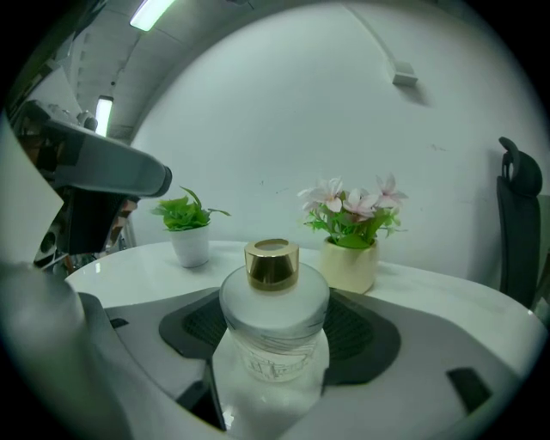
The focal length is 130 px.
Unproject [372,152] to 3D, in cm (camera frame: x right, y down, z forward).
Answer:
(27.7, -19.1, 29.4)

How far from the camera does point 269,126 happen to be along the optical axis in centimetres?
40.7

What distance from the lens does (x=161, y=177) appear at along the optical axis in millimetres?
63

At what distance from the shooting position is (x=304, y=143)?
0.371 m

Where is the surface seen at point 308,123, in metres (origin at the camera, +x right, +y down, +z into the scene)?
(0.106, -0.309, 0.354)

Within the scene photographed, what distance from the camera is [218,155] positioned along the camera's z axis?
0.520 meters

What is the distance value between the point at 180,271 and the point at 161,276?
4.6cm

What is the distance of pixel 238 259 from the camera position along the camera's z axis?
0.339 metres

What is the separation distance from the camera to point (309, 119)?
0.349 m

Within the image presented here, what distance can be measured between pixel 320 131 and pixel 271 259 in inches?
17.01

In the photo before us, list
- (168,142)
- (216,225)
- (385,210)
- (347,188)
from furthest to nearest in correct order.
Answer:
(168,142) → (216,225) → (347,188) → (385,210)

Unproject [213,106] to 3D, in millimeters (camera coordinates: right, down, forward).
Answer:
(-314, -577, 503)

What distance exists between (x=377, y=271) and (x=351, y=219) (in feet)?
0.530

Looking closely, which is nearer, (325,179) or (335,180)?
(335,180)

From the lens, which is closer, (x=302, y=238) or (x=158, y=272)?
(x=158, y=272)

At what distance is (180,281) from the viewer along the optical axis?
8.93 inches

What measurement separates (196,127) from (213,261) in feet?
2.398

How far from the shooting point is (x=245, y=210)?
495 millimetres

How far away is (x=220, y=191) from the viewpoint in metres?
0.540

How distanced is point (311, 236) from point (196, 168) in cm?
65.4

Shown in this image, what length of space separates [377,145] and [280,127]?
31.3 centimetres

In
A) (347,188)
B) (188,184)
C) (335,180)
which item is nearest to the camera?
(335,180)

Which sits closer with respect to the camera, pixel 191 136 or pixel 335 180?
pixel 335 180
